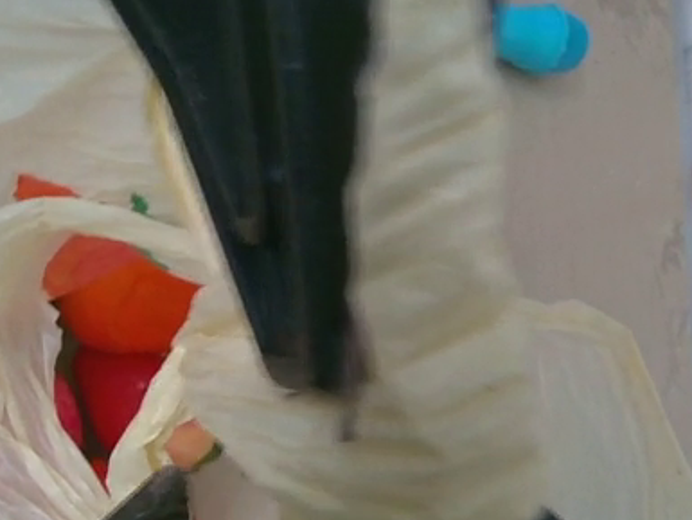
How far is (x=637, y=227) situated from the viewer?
553 millimetres

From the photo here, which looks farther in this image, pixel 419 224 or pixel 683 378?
pixel 683 378

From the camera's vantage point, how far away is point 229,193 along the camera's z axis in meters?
0.06

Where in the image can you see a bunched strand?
(434,288)

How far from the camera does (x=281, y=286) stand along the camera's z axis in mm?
61

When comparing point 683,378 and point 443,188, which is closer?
point 443,188

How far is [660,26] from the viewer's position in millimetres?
641

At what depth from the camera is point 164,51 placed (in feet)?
0.23

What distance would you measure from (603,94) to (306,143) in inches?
22.56

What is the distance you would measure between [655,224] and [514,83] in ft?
0.53

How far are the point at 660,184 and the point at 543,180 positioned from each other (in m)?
0.13

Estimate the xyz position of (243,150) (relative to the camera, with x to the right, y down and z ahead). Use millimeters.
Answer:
(-9, -10, 64)

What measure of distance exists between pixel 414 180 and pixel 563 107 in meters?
0.53

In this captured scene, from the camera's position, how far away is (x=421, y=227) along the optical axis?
0.06 meters

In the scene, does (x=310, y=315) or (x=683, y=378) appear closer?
(x=310, y=315)

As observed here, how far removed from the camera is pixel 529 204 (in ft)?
1.64

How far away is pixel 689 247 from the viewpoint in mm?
599

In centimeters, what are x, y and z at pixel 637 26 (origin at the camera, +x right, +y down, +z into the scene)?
(25.4, -20.4, 62.2)
